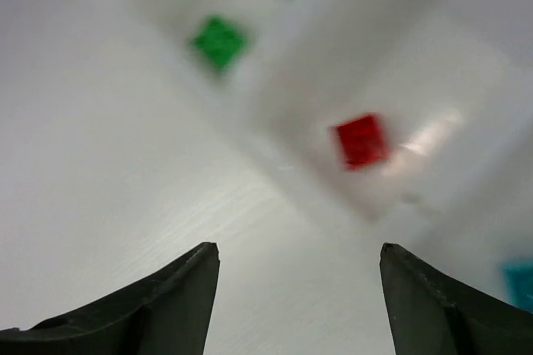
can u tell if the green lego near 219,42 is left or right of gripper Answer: Left.
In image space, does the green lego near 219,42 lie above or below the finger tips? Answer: Above.
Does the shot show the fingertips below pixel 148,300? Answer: No.
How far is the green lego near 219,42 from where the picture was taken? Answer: Around 29.4 centimetres.
